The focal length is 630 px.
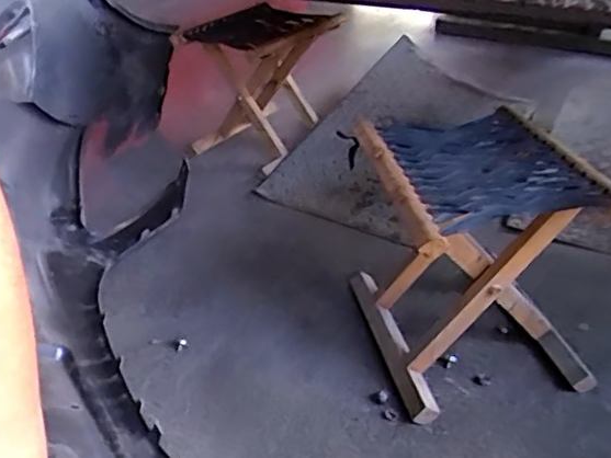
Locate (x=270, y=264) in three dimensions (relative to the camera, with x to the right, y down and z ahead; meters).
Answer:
(-0.069, 0.070, 1.231)

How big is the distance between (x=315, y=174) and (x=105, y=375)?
666 millimetres

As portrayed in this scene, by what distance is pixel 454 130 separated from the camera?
93.2 cm

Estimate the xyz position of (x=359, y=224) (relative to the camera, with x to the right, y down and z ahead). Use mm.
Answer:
(110, -10, 1300)

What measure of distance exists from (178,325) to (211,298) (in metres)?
0.09

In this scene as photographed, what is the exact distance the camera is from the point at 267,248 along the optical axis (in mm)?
1271

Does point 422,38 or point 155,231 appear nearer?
point 155,231

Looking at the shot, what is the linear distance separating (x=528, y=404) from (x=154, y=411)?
20.91 inches

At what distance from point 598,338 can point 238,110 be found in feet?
3.26

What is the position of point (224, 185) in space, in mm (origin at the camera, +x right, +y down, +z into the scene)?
(-188, -100, 1456)

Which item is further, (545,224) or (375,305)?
(375,305)

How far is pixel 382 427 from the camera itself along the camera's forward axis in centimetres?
87.8

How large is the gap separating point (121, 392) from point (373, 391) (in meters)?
0.38

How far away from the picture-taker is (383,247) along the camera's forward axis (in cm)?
122.7

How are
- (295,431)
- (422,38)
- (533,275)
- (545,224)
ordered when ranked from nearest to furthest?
1. (545,224)
2. (295,431)
3. (533,275)
4. (422,38)

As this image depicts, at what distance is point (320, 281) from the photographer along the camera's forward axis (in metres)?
1.17

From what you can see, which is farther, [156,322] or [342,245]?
[342,245]

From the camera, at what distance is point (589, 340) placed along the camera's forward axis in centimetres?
101.0

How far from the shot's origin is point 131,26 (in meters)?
1.61

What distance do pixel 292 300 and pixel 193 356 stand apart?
0.22m

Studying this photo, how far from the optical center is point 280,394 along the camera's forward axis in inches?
36.89

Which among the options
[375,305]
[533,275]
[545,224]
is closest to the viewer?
[545,224]

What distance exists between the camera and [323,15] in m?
1.49
